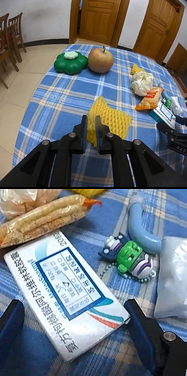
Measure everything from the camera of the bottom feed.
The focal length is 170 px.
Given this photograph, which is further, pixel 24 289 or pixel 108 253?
pixel 108 253

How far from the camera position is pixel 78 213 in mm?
126

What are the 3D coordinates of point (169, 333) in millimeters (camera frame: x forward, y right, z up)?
(83, 40, -28)

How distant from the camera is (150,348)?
77mm

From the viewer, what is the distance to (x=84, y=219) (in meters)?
0.160

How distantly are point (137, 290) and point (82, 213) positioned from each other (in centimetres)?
7.5

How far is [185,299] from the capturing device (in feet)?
0.354

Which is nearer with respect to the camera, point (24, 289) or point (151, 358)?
point (151, 358)

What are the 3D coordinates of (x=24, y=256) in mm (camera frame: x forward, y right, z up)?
(115, -49, 17)

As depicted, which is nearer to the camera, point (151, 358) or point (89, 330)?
point (151, 358)

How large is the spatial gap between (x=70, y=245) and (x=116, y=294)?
51 mm

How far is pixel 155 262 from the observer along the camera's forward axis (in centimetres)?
14.8

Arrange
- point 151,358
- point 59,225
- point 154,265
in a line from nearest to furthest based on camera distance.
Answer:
point 151,358 → point 59,225 → point 154,265

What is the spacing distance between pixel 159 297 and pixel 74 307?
0.205 ft

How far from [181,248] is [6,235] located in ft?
0.438

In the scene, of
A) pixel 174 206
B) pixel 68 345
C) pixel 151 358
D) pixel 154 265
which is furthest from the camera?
pixel 174 206

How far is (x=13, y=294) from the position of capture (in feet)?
0.402

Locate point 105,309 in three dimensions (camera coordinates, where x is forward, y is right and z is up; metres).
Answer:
(0.107, 0.007, -0.017)

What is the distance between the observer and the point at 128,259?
128mm

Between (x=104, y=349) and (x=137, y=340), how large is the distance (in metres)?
0.028

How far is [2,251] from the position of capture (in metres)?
0.136

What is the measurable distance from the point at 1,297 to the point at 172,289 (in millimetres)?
127

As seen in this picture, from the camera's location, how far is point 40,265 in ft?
0.374
